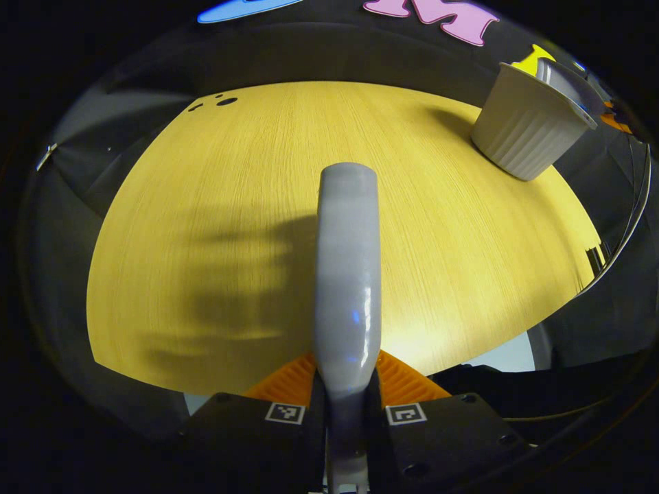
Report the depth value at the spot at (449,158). roughly 289 mm
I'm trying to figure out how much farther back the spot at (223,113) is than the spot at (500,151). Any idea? roughly 70 mm
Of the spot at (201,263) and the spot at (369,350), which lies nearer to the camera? the spot at (369,350)
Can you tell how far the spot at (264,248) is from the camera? roughly 201 mm
